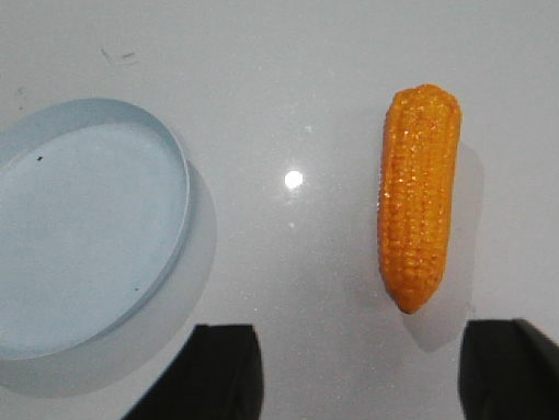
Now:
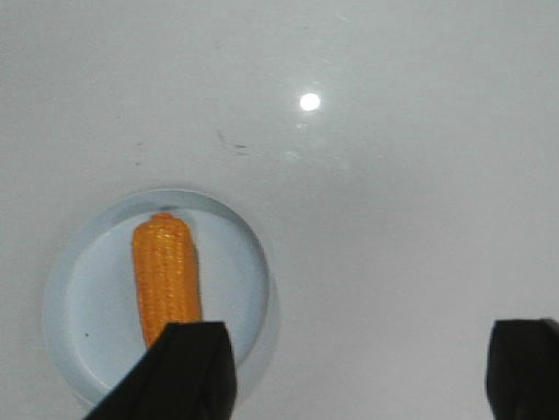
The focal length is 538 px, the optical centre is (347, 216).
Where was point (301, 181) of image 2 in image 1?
[204, 66]
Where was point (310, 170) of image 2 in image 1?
[211, 53]
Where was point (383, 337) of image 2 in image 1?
[335, 184]
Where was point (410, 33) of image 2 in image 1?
out of view
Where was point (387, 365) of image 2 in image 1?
[349, 212]
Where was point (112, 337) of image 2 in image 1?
[16, 287]
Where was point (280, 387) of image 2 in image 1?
[226, 278]
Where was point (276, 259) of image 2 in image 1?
[192, 148]
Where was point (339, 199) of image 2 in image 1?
[249, 68]
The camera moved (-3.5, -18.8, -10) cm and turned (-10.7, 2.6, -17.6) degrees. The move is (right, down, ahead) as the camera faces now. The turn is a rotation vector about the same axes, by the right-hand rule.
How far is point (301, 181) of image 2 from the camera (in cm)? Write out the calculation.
In image 1: (204, 66)
Lens distortion: small
Corrected for the turn = (204, 66) rotated by (10.7, -2.6, 17.6) degrees = (239, -96)
Parallax in y = -96 − 181 = -277 px
Pixels from centre = -96 − 216 = -312 px
Depth = (focal length × move down − pixels from centre × move ahead) / parallax = (538 × (-18.8) − (-312) × (-10)) / (-277) = (-10114.4 − 3120) / (-277) = -13234.4 / (-277) = 47.8 cm
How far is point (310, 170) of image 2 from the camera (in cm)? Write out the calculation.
In image 1: (211, 53)
Lens distortion: small
Corrected for the turn = (211, 53) rotated by (10.7, -2.6, 17.6) degrees = (250, -108)
Parallax in y = -108 − 170 = -278 px
Pixels from centre = -108 − 216 = -324 px
Depth = (focal length × move down − pixels from centre × move ahead) / parallax = (538 × (-18.8) − (-324) × (-10)) / (-278) = (-10114.4 − 3240) / (-278) = -13354.4 / (-278) = 48.0 cm
